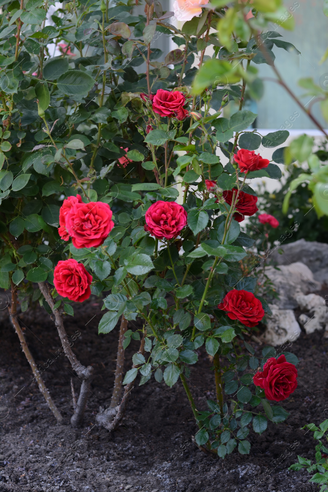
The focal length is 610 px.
**Question:** I want to know how far the thorny stem seen at [29, 354] is from the camera.
**Answer:** 119.4 cm

**Question:** Of the white rock seen at [291, 283] and the rose stem seen at [72, 358], which sits deeper in the scene?
**Answer:** the white rock

**Question:** Is the pale limestone rock seen at [280, 326] less than 100 cm out from the lens?
**Answer:** no

**Question:** How far off is the green leaf seen at [215, 75] from whoever took this picture?
**Answer:** 66.5 cm

**Question:** What's the depth of the surface at [305, 260] in this frame?
**Answer:** 186.4 cm

